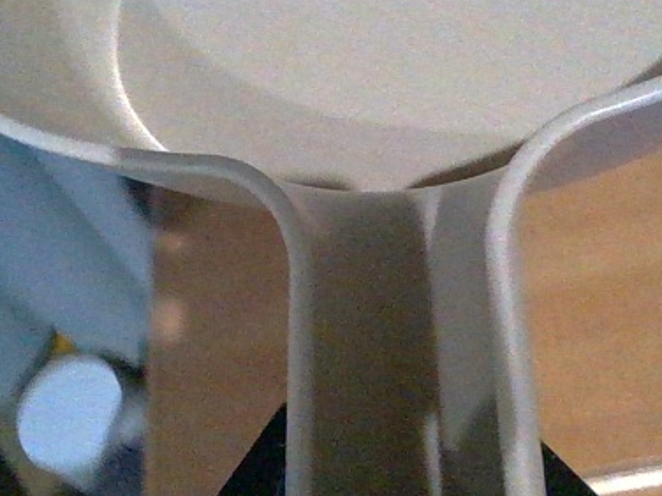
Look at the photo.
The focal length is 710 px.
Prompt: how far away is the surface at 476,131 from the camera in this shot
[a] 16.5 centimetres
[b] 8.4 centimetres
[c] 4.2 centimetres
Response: a

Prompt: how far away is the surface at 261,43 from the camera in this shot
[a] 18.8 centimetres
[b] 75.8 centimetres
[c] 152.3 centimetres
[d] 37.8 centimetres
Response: a

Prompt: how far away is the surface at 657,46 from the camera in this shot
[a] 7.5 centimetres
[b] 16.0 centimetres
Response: b

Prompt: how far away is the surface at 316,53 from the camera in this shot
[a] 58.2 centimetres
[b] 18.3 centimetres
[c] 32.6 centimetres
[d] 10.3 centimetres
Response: b

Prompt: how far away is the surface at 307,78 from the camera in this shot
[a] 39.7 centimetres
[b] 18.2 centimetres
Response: b

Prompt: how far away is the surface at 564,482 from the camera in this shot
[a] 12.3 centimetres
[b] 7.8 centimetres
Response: b

